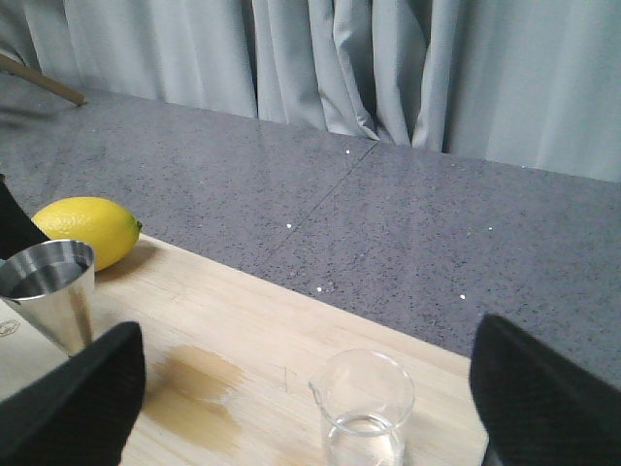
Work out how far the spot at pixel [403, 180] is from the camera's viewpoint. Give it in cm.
~56.4 cm
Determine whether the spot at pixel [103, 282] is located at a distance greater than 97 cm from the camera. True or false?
False
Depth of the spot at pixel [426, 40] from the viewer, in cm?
~56.4 cm
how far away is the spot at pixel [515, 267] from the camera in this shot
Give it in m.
~0.428 m
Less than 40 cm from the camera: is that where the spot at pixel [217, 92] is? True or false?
False
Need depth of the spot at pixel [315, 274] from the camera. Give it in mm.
~430 mm
